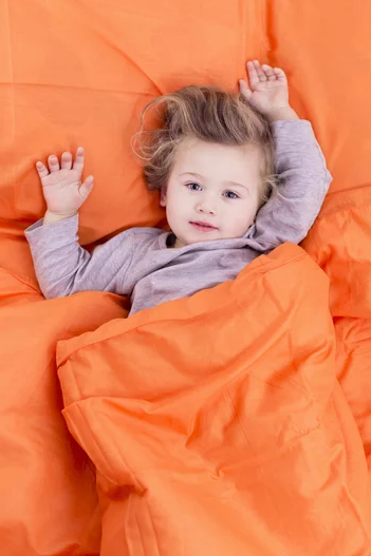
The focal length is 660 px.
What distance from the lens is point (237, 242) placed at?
1.21m

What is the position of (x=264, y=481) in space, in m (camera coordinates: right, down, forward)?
(0.12, 0.30, 0.96)

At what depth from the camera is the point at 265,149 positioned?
1.24m

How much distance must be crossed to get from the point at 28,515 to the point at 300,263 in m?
0.58

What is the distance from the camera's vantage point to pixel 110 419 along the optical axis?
0.97 meters

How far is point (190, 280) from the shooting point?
1.20m

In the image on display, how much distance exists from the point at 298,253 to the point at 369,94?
34 centimetres

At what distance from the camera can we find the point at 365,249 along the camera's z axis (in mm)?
1151

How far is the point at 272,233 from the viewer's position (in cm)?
123

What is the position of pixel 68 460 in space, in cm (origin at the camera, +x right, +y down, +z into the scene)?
(-19, 29, 106)

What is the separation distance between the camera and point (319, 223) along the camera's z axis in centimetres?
120

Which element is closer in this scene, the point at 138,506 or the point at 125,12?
the point at 138,506

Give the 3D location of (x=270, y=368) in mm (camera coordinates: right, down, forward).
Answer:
(131, 141, 1025)

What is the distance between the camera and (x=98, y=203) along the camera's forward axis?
1.24m

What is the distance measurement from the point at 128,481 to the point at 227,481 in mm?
146

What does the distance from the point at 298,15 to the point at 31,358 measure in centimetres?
79

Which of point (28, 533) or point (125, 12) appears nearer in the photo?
point (28, 533)

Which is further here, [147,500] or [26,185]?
[26,185]

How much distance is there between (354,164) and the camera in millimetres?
1191

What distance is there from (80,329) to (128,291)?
6.3 inches

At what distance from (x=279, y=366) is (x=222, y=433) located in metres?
0.13
